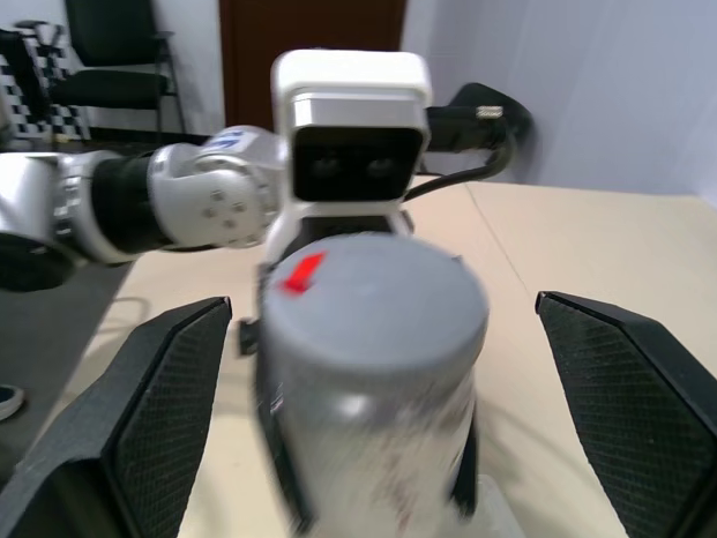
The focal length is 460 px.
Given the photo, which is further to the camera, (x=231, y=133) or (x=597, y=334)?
(x=231, y=133)

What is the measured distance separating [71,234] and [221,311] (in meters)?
0.196

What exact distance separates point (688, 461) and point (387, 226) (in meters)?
0.124

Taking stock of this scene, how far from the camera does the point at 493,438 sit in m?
0.303

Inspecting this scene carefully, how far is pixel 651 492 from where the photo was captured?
0.067m

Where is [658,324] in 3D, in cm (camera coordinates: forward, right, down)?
(7.8, 5.2, 1.0)

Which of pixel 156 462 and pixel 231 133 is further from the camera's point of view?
pixel 231 133

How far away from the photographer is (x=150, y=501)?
0.063 meters

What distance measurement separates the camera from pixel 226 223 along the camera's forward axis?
0.240m

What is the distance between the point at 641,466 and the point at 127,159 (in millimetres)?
260

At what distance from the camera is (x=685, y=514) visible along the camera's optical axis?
6.2 cm

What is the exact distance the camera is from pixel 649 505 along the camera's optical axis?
0.067 metres

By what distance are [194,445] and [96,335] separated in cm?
31.5

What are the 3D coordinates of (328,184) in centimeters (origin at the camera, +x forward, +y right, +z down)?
(14.9, -1.0, -2.8)

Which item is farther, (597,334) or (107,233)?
(107,233)

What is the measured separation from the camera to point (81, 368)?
1.015 feet

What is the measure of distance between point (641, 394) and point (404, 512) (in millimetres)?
69

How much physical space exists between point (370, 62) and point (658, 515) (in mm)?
129

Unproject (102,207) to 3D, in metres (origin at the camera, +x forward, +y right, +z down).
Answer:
(0.241, -0.138, -0.033)

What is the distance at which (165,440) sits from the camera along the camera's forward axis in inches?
2.67

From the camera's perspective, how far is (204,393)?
8.5cm
